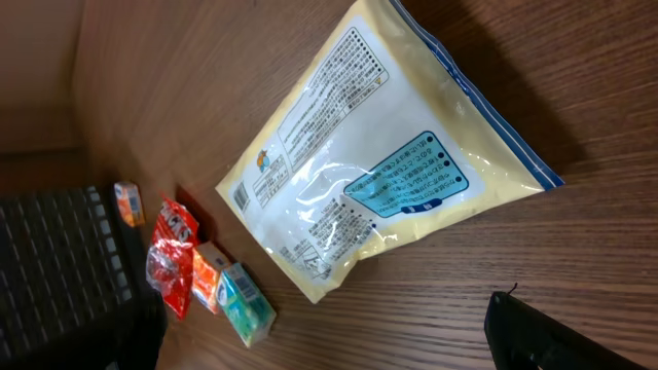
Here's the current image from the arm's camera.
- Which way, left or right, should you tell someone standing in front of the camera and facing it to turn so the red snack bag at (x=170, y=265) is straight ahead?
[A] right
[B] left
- A
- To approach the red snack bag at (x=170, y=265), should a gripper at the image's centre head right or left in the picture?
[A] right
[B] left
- B
